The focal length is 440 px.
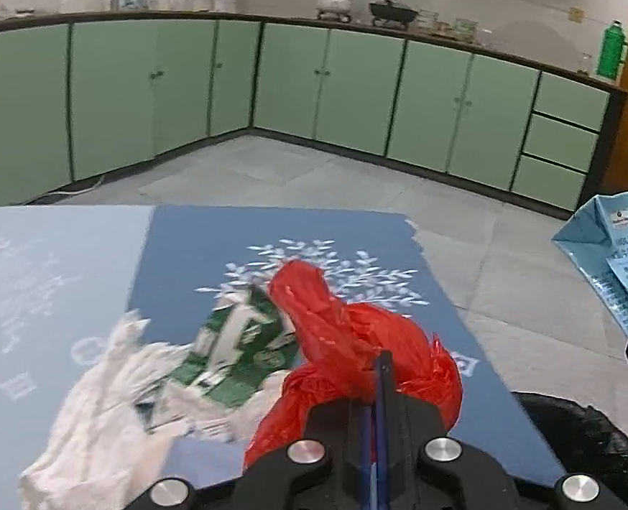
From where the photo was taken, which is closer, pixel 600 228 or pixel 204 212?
pixel 600 228

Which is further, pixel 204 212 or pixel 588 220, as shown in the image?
pixel 204 212

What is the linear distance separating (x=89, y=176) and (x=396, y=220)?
1.66 meters

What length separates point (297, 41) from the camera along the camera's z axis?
236.8 centimetres

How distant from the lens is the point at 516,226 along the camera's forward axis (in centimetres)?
190.5

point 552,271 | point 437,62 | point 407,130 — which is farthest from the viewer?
point 407,130

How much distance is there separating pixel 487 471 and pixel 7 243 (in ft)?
1.68

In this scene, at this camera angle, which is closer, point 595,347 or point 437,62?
point 595,347

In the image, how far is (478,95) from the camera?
79.75 inches

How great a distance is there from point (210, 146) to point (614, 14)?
2548mm

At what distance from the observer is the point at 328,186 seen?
2075mm

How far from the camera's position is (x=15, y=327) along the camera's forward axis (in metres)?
0.30

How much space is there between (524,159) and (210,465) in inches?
88.06

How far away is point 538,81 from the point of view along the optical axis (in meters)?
1.84

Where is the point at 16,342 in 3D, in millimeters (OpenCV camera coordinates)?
(-243, 70, 292)

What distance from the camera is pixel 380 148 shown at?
7.876 ft

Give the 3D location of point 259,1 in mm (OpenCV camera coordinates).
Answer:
(-461, -1872, 2882)

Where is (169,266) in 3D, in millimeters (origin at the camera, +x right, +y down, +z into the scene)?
(-142, 12, 414)

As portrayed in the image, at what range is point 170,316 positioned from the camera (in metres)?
0.35

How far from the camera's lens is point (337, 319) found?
0.340 ft

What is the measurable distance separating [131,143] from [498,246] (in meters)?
1.71

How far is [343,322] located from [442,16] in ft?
8.14

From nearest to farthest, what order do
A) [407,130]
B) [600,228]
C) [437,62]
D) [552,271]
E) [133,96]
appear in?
[600,228] → [552,271] → [133,96] → [437,62] → [407,130]
